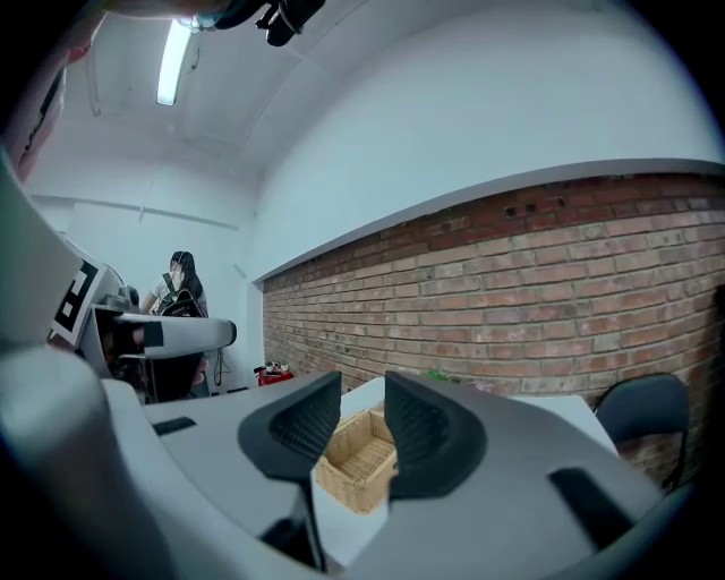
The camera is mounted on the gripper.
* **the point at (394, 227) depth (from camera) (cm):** 73.2
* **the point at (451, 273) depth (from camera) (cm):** 57.9
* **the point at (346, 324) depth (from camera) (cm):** 91.3
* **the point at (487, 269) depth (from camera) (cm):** 49.7
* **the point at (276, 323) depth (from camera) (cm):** 155.0
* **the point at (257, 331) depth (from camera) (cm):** 181.0
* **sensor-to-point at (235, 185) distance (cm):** 177.8
